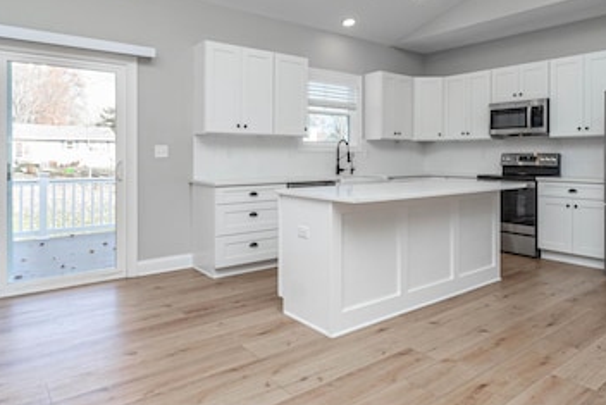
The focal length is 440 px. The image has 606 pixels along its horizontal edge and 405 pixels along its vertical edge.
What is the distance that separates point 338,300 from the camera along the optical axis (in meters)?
2.92

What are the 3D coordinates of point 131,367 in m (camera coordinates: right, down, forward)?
(-0.91, 0.88, 2.67)

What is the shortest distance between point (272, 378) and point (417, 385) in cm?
75

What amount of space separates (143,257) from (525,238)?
13.4ft

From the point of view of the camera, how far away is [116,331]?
3194 millimetres

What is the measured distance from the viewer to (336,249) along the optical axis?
2.87m

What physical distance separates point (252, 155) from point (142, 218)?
50.9 inches

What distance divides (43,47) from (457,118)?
4643 mm

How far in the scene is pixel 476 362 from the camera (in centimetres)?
250

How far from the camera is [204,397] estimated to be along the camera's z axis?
2324 millimetres

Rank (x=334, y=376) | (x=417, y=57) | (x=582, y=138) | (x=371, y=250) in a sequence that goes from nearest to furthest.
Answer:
(x=334, y=376), (x=371, y=250), (x=582, y=138), (x=417, y=57)

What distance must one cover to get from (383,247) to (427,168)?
12.8 ft

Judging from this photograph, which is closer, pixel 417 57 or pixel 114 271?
pixel 114 271

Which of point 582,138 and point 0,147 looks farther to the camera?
point 582,138

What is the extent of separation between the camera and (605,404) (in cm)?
203

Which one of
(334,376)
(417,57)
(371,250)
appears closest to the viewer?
(334,376)

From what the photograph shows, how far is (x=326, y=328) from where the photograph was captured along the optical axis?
9.74 ft

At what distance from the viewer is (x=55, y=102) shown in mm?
4140

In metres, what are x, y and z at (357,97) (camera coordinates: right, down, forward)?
(0.77, -1.45, 5.87)

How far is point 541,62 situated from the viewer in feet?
15.4

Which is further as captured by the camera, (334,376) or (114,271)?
(114,271)

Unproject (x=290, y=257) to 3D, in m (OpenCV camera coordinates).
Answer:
(-0.07, 0.38, 3.29)

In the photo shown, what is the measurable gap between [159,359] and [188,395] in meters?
0.48
